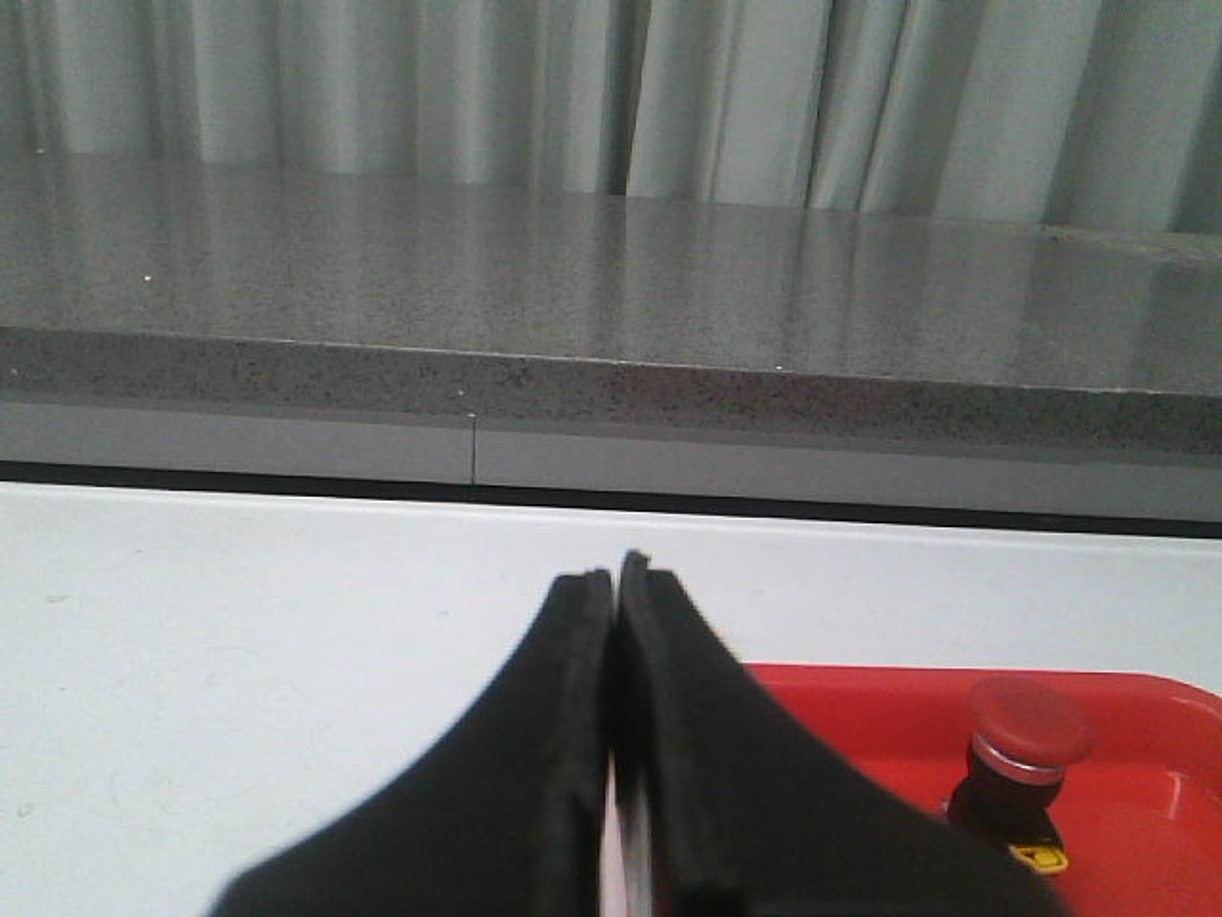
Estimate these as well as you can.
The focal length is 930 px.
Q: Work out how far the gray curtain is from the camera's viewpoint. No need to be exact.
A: Around 118 centimetres.
